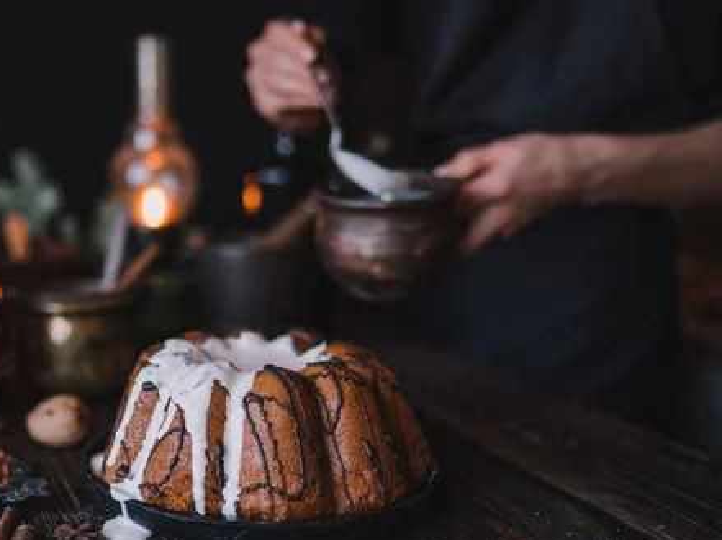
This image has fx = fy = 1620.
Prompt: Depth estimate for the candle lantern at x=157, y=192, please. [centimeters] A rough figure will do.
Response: The camera is 163 cm from the candle lantern at x=157, y=192.

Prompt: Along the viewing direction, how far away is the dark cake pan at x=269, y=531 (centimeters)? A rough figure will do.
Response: Close to 109 cm.

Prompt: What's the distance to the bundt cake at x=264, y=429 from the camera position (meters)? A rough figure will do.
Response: Its depth is about 1.11 m.

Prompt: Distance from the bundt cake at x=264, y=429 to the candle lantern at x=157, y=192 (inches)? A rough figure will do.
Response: The distance is about 22 in.

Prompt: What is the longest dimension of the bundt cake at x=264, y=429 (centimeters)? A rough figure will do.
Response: Roughly 22 cm at its longest.

